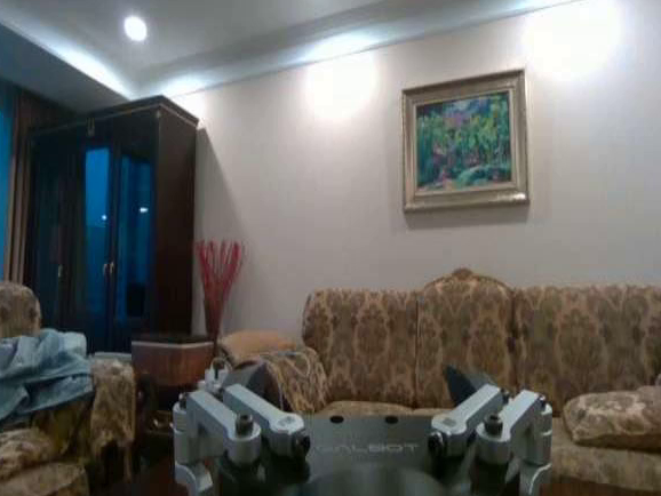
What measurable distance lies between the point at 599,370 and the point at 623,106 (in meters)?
1.25

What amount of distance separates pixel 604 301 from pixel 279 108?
8.049 feet

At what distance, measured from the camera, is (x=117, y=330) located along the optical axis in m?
2.96

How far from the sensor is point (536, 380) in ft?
6.32

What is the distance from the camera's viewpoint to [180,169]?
3159 millimetres

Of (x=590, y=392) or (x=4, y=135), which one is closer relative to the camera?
(x=590, y=392)

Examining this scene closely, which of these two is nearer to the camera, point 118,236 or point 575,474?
point 575,474

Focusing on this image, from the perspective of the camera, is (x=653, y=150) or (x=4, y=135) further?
(x=4, y=135)

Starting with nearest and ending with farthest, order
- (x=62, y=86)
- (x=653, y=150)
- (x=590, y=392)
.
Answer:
(x=590, y=392) → (x=653, y=150) → (x=62, y=86)

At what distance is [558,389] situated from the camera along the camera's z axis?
187.6 cm

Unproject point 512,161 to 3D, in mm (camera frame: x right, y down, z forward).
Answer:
(1192, -424, 2409)

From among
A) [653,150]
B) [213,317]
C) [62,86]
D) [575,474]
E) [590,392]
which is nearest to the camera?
[575,474]

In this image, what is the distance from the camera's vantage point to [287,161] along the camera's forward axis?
119.04 inches

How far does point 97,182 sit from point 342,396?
251.9 cm

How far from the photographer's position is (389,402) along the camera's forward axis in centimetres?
216.4

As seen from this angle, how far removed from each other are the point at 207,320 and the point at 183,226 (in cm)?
67.8

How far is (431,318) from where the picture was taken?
7.326 feet

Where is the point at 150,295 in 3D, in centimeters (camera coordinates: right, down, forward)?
(-140.3, 27.6, 290.0)

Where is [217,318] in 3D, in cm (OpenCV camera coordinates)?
(-89.1, 41.6, 294.4)

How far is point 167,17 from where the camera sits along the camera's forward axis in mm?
2994

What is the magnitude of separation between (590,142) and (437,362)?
4.616 feet

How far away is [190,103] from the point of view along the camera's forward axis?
3.45 meters

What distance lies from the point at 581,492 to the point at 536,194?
168.6cm
